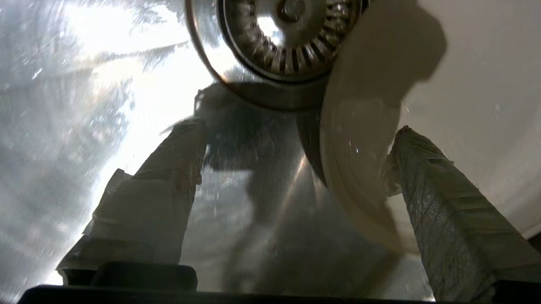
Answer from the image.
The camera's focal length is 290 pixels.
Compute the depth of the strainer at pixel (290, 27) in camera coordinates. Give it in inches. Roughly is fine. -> ~7 in
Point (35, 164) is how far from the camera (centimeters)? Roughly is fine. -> ~19 cm
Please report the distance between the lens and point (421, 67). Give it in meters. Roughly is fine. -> ~0.19 m
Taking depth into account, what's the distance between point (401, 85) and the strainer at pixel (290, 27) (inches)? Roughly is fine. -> ~3 in
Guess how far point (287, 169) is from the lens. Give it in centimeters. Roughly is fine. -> ~20 cm
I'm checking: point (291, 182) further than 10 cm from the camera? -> yep
